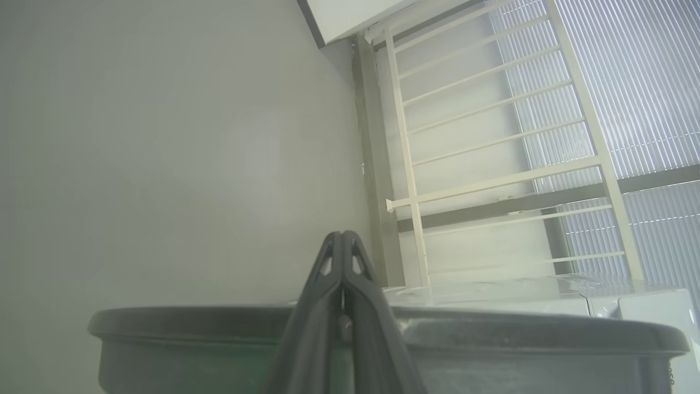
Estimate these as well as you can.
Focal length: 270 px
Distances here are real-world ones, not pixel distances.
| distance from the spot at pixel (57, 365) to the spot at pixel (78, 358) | 2.5 cm. |
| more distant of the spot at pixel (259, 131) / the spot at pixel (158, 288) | The spot at pixel (259, 131). |
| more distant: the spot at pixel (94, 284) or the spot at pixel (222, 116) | The spot at pixel (222, 116). |
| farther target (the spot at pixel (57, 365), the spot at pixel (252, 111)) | The spot at pixel (252, 111). |
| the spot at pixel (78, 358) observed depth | 35.9 cm. |
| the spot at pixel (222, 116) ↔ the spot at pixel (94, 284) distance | 45.0 cm. |
